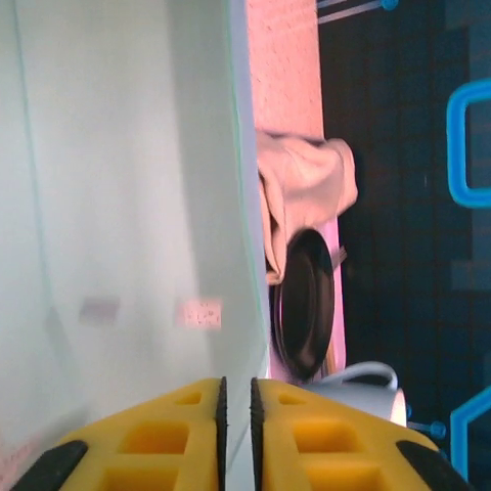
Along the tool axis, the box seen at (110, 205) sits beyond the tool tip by 12.0 centimetres.
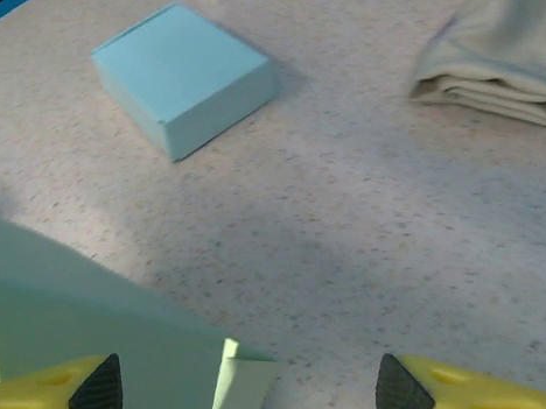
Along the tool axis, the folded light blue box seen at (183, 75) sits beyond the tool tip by 31.8 centimetres.
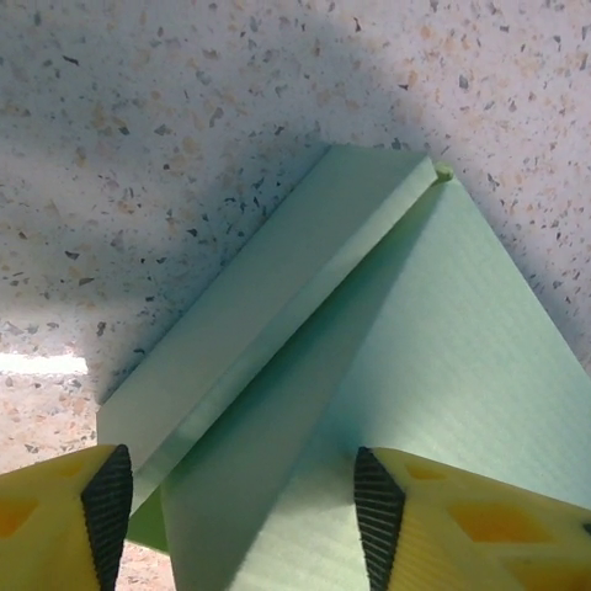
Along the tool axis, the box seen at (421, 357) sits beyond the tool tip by 1.7 centimetres.
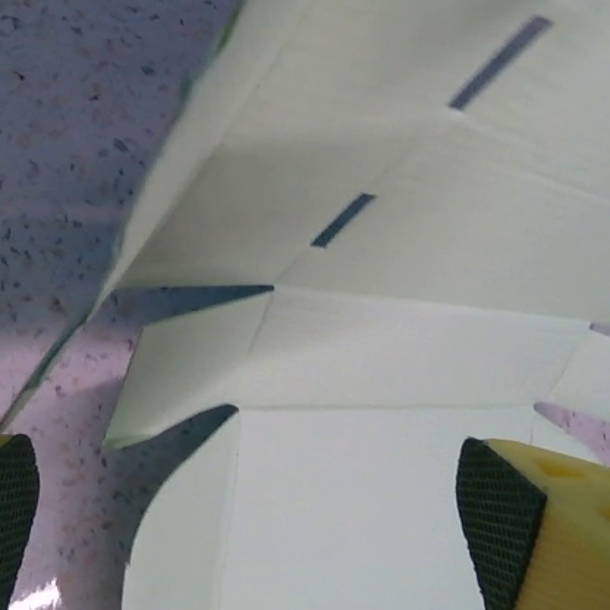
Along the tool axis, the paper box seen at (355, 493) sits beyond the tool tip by 6.8 centimetres.
